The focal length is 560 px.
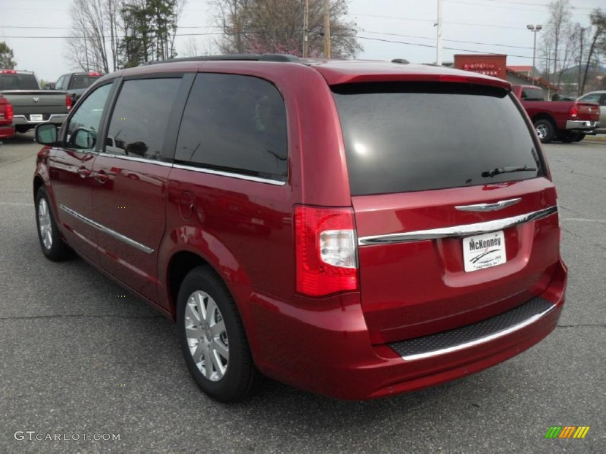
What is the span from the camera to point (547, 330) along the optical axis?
2.80 meters

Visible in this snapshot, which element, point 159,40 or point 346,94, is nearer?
point 346,94

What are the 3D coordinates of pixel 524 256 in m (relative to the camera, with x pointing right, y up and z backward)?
(1.05, -0.14, -2.67)

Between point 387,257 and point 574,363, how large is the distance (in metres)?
1.84

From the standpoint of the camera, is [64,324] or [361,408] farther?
[64,324]

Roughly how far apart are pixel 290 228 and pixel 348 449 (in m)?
1.07

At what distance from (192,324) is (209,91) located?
1.23 meters

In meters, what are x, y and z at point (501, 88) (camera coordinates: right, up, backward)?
(1.02, 0.71, -2.87)

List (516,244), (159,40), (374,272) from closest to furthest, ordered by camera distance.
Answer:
1. (374,272)
2. (516,244)
3. (159,40)

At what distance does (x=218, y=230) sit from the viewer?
2578 millimetres

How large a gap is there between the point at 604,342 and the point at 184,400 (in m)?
2.68

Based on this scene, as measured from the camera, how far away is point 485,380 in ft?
10.3

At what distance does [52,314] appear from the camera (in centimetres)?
396

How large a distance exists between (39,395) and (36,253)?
2964 millimetres

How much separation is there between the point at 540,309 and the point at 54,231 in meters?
4.07

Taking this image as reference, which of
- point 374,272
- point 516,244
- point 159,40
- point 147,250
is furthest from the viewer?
point 159,40

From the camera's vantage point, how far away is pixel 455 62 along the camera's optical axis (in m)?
34.0

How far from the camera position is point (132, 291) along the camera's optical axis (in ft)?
11.9

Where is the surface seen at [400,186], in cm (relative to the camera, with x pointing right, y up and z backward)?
(40, 17, -228)

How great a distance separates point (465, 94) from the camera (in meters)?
2.67

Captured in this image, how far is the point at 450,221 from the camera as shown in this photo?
2338 mm

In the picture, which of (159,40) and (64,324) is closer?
(64,324)

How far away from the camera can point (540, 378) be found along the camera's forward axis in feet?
10.4
